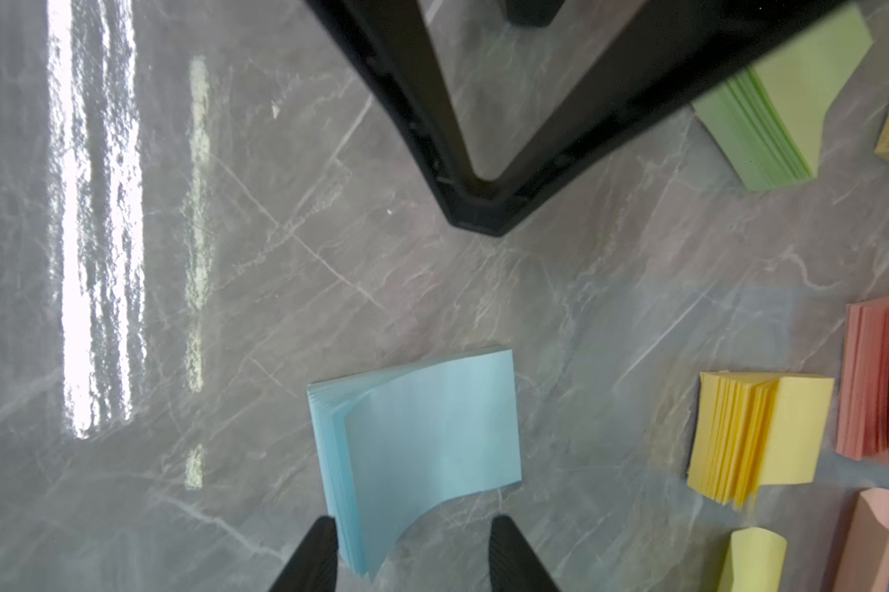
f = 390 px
> distance left right from fingers to the blue page at x=432, y=430, in millimetres?
right by 6 mm
> Determine the axial distance between the fingertips and the blue page at x=432, y=430. I need it in millimetres.
49 mm
